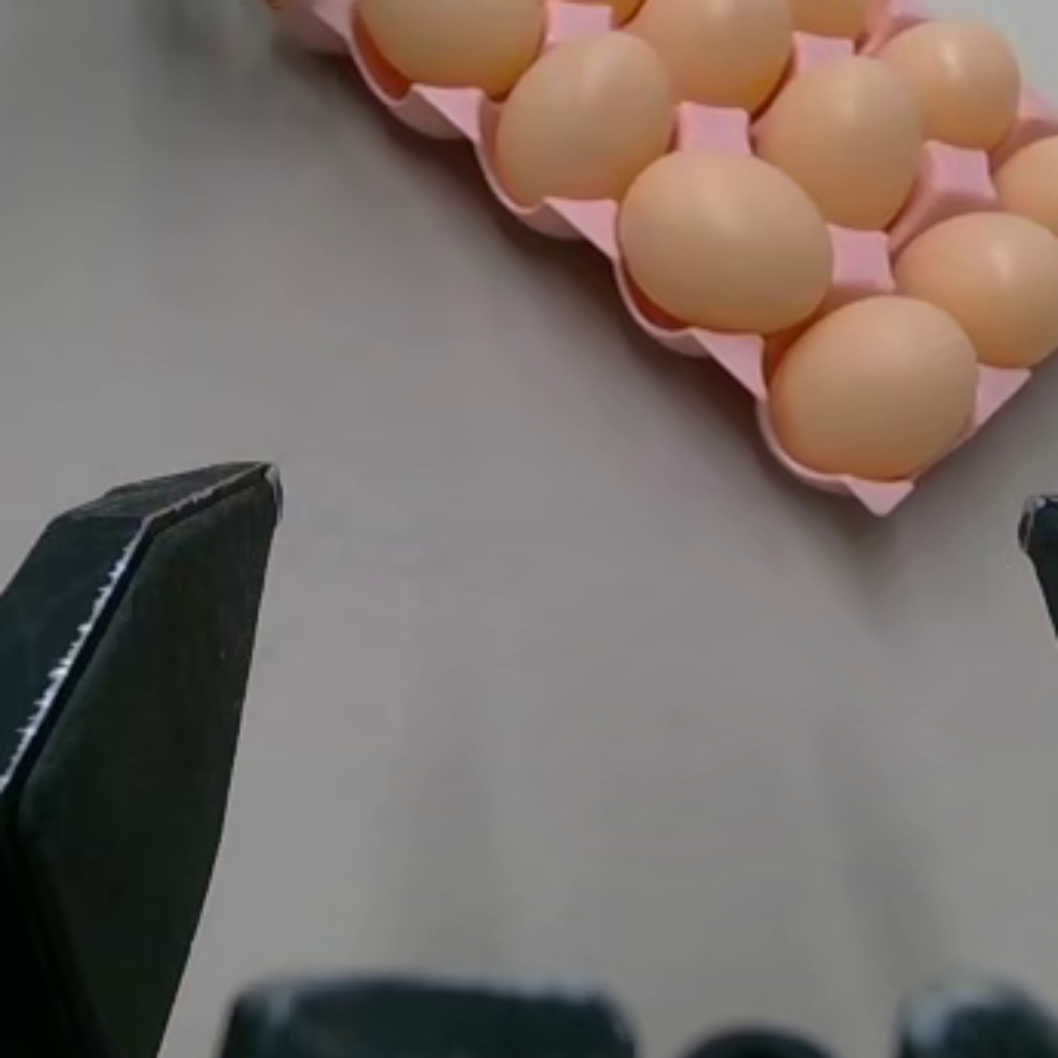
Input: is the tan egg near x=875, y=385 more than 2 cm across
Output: Yes
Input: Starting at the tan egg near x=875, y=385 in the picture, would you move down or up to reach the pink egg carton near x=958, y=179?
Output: Up
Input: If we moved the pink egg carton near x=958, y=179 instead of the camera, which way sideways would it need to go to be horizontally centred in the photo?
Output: Left
